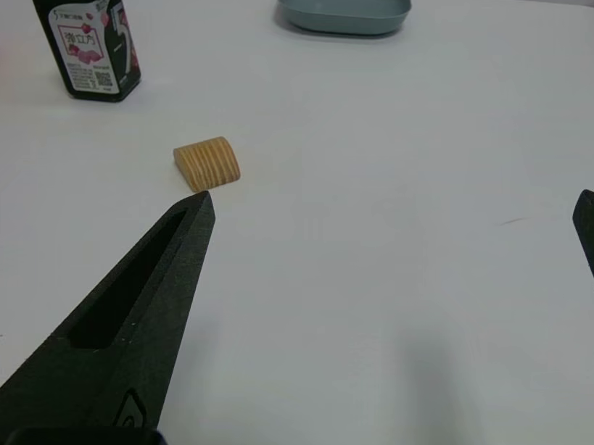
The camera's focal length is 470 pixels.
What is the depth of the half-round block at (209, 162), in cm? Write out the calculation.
Real size ≈ 3.3 cm
Endpoints: (179, 173), (234, 155)
Size in pixels = √((234 − 179)² + (173 − 155)²) = 58 px
Depth = focal length × real size ÷ size in pixels = 470 × 3.3 ÷ 58 = 26.7 cm
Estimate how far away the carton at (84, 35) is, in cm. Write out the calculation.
Real size ≈ 5.4 cm
Endpoints: (51, 47), (128, 20)
Size in pixels = √((128 − 51)² + (47 − 20)²) = 82 px
Depth = focal length × real size ÷ size in pixels = 470 × 5.4 ÷ 82 = 31.0 cm
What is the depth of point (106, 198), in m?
0.27
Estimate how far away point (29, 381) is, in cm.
6.6
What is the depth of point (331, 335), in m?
0.21
